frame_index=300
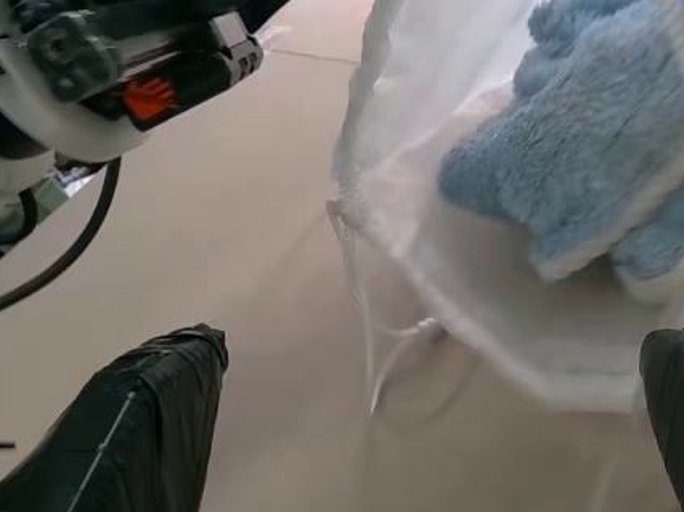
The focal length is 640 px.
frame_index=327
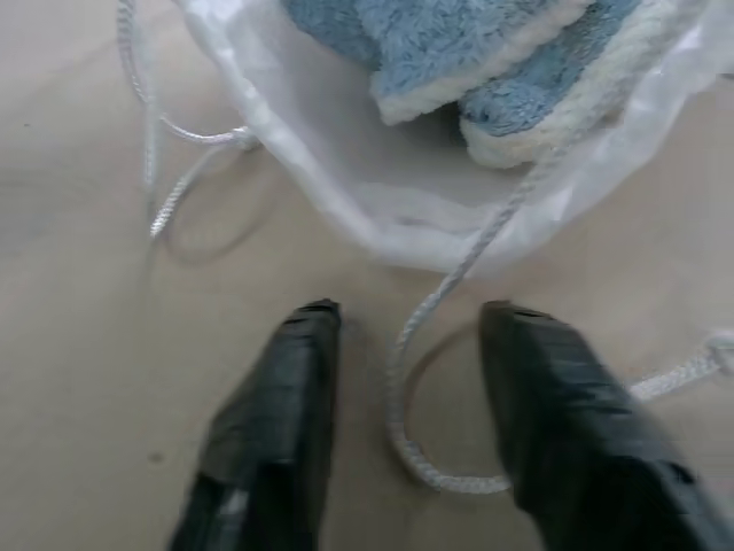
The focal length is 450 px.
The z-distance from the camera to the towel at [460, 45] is 0.10 metres.
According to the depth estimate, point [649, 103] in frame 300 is 0.16 metres from the camera.
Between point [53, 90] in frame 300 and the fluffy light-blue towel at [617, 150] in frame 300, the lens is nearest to point [53, 90] in frame 300.
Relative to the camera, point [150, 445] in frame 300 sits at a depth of 0.07 metres.
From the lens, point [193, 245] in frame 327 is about 0.13 metres away.
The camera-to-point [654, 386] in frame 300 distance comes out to 0.09 metres.
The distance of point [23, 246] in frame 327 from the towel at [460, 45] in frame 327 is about 0.14 metres.
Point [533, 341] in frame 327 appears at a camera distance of 0.07 metres.
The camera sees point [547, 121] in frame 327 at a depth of 0.10 metres.
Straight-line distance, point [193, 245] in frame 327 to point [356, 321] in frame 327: 0.06 metres.
